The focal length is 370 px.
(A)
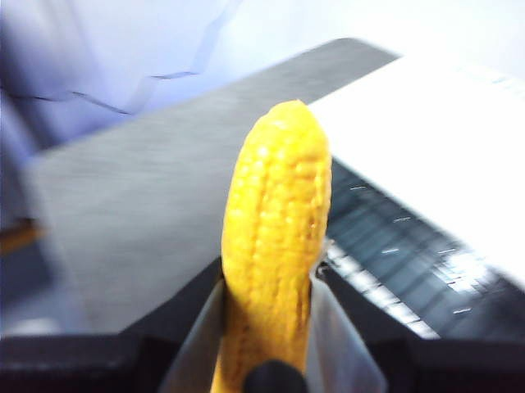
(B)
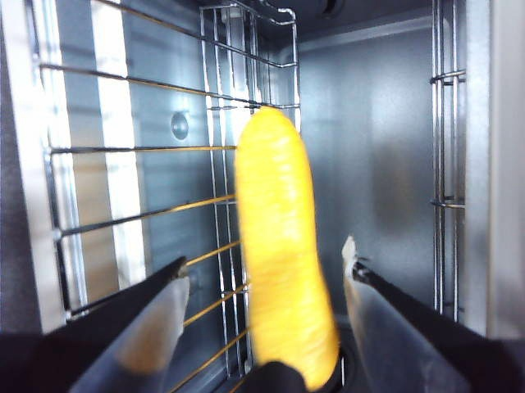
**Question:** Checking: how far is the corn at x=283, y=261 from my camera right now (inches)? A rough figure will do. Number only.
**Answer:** 5

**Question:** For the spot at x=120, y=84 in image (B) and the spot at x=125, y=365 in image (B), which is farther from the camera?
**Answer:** spot at x=120, y=84 in image (B)

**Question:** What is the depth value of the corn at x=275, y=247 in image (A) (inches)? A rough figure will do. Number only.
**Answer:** 4

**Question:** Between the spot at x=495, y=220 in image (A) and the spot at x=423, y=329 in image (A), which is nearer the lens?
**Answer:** spot at x=495, y=220 in image (A)

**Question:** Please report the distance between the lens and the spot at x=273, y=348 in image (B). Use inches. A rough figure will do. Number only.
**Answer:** 5

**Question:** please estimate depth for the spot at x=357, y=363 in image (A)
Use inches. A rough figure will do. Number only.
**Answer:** 3

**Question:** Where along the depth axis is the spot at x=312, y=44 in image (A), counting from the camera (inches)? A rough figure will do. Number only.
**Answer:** 41

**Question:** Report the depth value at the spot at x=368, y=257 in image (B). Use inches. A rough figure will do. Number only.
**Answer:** 13

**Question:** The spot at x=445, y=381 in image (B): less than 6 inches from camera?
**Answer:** Yes

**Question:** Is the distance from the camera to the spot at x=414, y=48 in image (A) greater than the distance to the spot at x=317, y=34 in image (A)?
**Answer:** No

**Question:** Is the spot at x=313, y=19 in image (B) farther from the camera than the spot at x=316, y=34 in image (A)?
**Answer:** No

